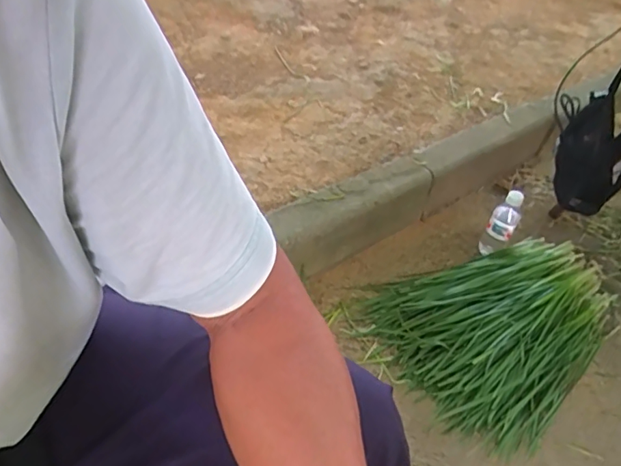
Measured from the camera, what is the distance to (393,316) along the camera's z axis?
3.208 ft

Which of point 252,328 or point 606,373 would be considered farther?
point 606,373

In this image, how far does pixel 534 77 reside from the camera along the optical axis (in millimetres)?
1582

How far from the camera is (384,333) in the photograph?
0.964m

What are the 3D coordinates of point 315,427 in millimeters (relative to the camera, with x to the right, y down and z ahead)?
(3, 110, 284)

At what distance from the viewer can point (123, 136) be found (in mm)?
237

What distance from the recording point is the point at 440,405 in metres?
0.872

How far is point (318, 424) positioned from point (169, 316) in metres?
0.182

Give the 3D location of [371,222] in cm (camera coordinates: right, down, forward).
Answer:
(12.8, -2.2, 104.0)

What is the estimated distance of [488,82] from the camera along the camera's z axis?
5.534 feet

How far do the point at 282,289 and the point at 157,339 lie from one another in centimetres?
14.1

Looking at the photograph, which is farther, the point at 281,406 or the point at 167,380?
the point at 167,380

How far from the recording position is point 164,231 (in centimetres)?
26.9

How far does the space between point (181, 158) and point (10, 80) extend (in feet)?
0.281

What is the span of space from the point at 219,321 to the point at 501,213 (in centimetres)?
90.4

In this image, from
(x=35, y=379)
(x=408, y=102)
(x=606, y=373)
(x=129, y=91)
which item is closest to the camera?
(x=129, y=91)

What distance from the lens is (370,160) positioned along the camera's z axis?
1.185 m

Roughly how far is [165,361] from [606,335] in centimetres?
95.0

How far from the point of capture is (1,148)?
0.685 feet

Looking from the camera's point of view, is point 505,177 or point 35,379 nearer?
point 35,379

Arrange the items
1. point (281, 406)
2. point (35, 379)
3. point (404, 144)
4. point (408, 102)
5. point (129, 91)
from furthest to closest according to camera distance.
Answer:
point (408, 102) → point (404, 144) → point (35, 379) → point (281, 406) → point (129, 91)

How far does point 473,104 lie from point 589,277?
63.0 cm

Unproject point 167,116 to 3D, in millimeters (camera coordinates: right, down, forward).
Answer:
(-72, -59, 253)
